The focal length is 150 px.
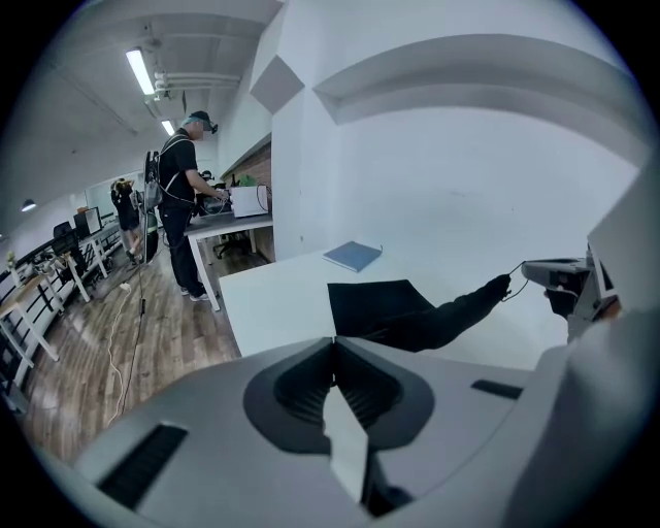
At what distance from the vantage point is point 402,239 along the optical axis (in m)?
0.565

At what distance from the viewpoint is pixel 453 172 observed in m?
0.366

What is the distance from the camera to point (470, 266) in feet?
1.307

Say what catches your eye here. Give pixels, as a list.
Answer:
- person (184,202)

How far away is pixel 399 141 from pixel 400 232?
0.345m

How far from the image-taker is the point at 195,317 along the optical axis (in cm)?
107.4

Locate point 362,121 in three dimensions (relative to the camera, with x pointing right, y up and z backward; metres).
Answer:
(0.132, 0.626, -0.526)

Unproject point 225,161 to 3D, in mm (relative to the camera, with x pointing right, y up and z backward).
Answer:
(-2368, 2302, -2670)

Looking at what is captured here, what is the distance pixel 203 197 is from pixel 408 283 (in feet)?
6.099

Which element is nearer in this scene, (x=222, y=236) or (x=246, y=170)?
(x=246, y=170)

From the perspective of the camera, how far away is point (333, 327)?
0.960 ft

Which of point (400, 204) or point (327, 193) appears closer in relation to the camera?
point (400, 204)

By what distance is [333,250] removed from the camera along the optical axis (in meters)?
0.594

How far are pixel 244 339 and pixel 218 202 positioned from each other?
1666 mm

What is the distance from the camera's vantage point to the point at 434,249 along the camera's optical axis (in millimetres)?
481

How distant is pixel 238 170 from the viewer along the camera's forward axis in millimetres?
2393

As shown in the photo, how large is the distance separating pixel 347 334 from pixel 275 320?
14.4 cm

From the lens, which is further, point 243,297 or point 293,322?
point 243,297
